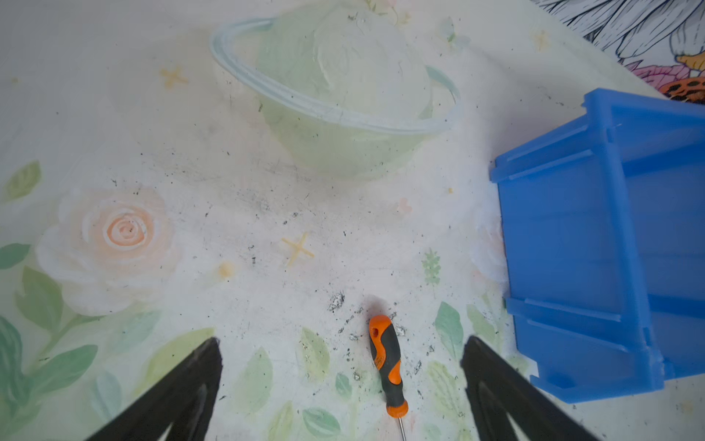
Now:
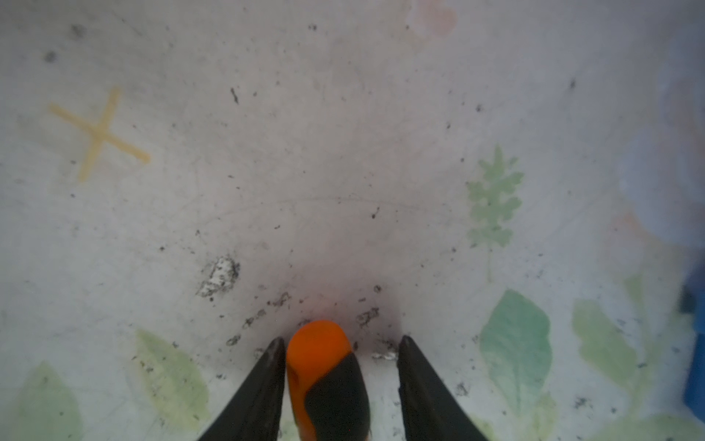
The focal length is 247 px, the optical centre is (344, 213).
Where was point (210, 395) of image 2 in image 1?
[330, 359]
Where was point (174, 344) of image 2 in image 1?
[317, 333]
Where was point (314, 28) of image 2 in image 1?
[369, 212]
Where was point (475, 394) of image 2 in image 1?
[437, 350]
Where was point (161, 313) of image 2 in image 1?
[312, 319]
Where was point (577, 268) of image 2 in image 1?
[464, 291]
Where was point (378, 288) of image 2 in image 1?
[395, 303]
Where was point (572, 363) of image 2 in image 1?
[471, 332]
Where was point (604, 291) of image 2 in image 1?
[475, 300]
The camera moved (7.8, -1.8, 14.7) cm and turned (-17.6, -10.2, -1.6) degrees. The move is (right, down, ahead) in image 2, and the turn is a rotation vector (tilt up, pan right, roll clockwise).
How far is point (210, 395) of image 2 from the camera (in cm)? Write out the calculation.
Match in image 1: (330, 359)
Lens distortion: small, but non-square pixels can throw off triangulation
Depth by eye ≈ 9.7 cm
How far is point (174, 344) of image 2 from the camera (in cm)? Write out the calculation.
Match in image 1: (317, 333)
Lens distortion: small, but non-square pixels can throw off triangulation
Depth by eye ≈ 9.3 cm
